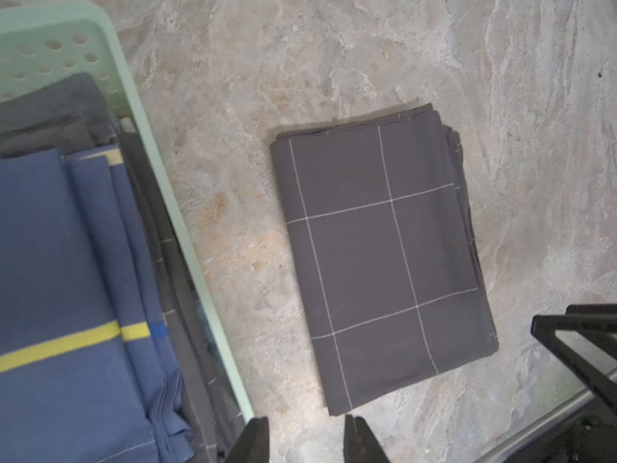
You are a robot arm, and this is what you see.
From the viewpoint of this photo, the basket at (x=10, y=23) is 0.162 m away.
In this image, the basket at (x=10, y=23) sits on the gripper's left.
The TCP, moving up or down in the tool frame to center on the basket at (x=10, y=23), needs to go 0.119 m up.
